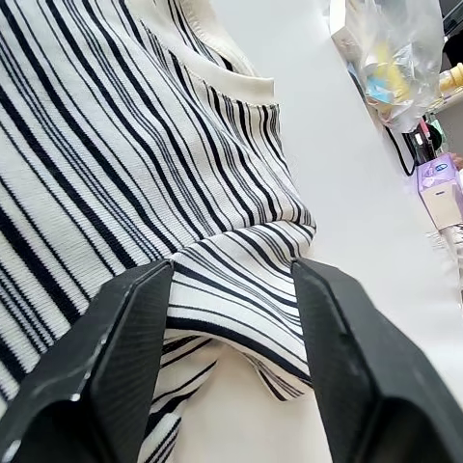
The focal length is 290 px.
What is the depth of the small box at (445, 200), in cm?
62.8
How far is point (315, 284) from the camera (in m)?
0.076
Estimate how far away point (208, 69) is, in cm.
17.3
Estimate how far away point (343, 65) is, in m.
0.456
